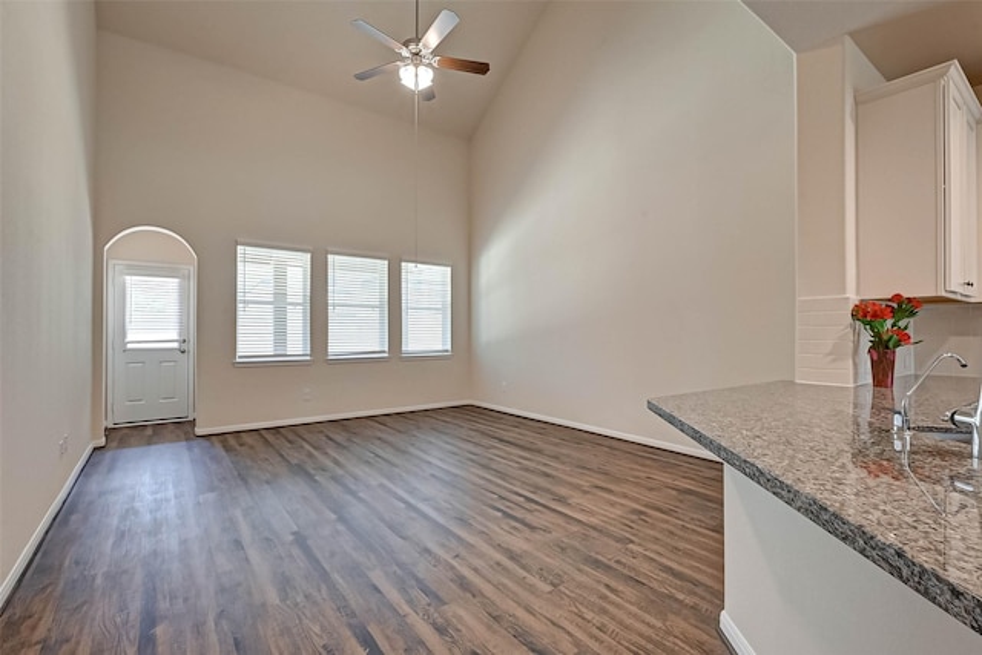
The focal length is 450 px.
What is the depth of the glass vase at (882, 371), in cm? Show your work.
Edge pixels: (882, 348), (882, 388)
Real size ≈ 17.0 cm
Size in pixels = 388 − 348 = 40 px
Distance = focal length × real size / size in pixels = 450 × 17.0 / 40 = 191.2 cm
